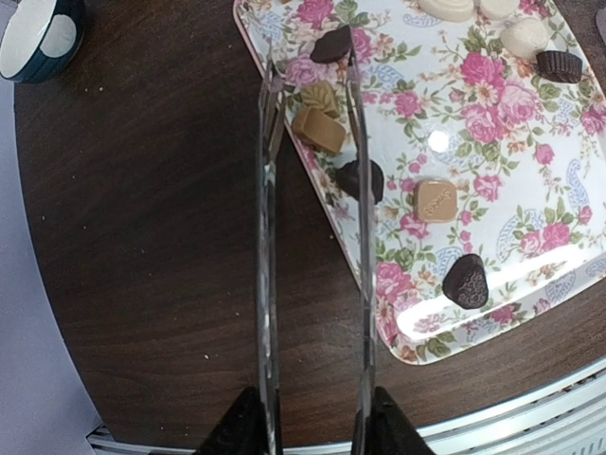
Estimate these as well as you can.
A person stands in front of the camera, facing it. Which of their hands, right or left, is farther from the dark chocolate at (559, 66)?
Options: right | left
right
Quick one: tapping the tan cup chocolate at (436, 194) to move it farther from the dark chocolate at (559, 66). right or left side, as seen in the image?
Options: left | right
right
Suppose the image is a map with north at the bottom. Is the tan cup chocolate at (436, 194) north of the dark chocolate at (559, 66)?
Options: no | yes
yes
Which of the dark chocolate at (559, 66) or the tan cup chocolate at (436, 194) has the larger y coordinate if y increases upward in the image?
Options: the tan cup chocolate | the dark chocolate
the dark chocolate
